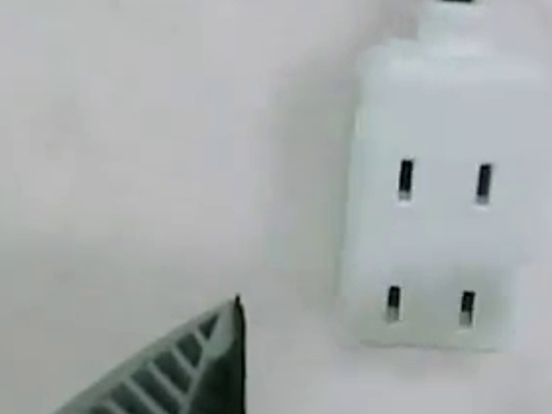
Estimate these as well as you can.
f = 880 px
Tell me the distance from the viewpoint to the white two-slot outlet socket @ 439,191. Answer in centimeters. Approximately 14.9 cm
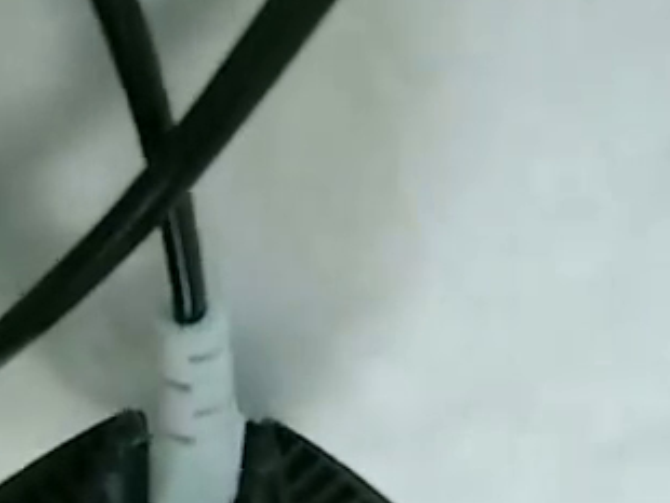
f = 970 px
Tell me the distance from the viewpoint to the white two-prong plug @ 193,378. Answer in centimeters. Approximately 10.9 cm
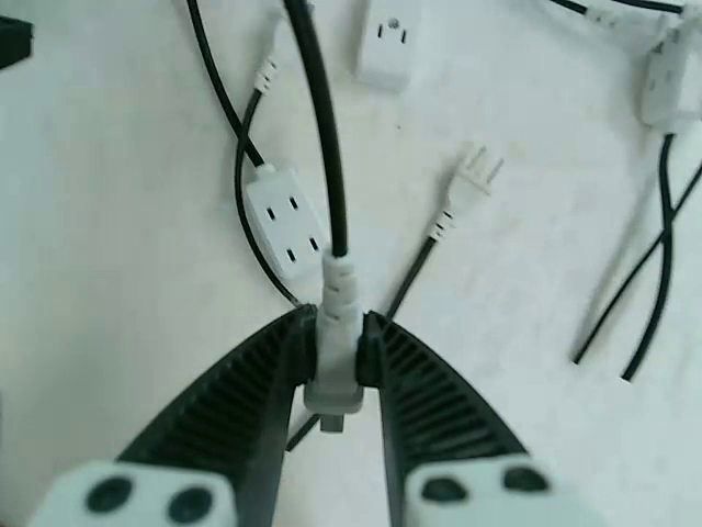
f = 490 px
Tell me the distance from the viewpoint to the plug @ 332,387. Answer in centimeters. Approximately 12.7 cm
